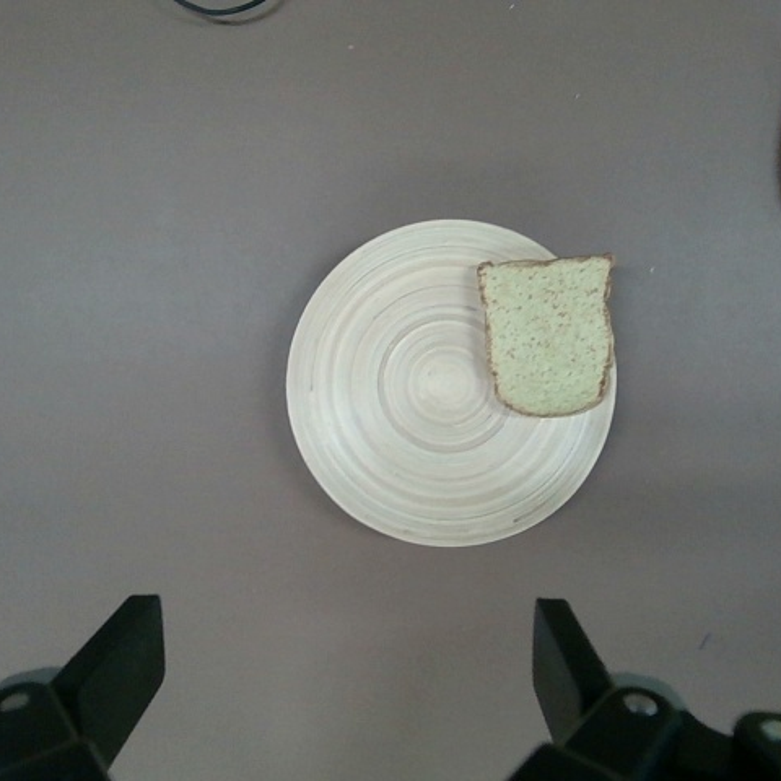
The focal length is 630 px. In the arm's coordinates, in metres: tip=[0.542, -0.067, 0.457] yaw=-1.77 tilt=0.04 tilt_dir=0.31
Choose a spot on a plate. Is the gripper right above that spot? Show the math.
Plate: at (405, 435)
Where the gripper would land: (387, 438)
Gap right in the image ≈ 0.019 m
Gap up in the image ≈ 0.002 m
Image right, in the arm's axes = (cos(yaw), sin(yaw)) = (cos(-1.77), sin(-1.77)) = (-0.198, -0.980)
Image up, in the arm's axes = (-sin(yaw), cos(yaw)) = (0.980, -0.198)
Move = gap right × image right + gap up × image up = 0.019 × (-0.198, -0.980) + 0.002 × (0.980, -0.198) = (-0.002, -0.019) m
Goal = tip + move = (0.542, -0.067) + (-0.002, -0.019) = (0.540, -0.086) m
Distance to move = √((-0.002)² + (-0.019)²) = 0.019 m
Lined up (within 0.02 m)? 0.019 < 0.02, so yes
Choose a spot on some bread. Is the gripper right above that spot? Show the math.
Bread: at (550, 334)
Where the gripper would land: (387, 438)
Gap right in the image ≈ 0.150 m
Gap up in the image ≈ 0.095 m
Image right, in the arm's axes = (cos(yaw), sin(yaw)) = (cos(-1.77), sin(-1.77)) = (-0.198, -0.980)
Image up, in the arm's axes = (-sin(yaw), cos(yaw)) = (0.980, -0.198)
Move = gap right × image right + gap up × image up = 0.150 × (-0.198, -0.980) + 0.095 × (0.980, -0.198) = (0.063, -0.166) m
Goal = tip + move = (0.542, -0.067) + (0.063, -0.166) = (0.605, -0.233) m
Distance to move = √(0.063² + (-0.166)²) = 0.178 m
Lined up (within 0.02 m)? 0.178 ≥ 0.02, so no
